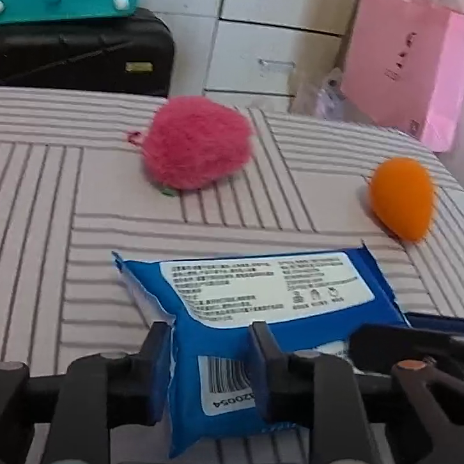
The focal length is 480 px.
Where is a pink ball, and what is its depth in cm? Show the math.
Location: (198, 142)
Endpoints: (150, 127), (242, 167)
Size in pixels = √((242 − 150)² + (167 − 127)²) = 100 px
Real size ≈ 5.4 cm
Depth = focal length × real size / size in pixels = 480 × 5.4 / 100 = 25.9 cm
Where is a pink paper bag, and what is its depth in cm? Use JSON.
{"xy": [404, 75], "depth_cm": 81.6}
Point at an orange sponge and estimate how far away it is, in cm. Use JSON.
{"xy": [401, 188], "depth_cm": 25.6}
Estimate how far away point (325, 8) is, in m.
1.086
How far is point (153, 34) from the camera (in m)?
0.839
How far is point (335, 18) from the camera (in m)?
1.108
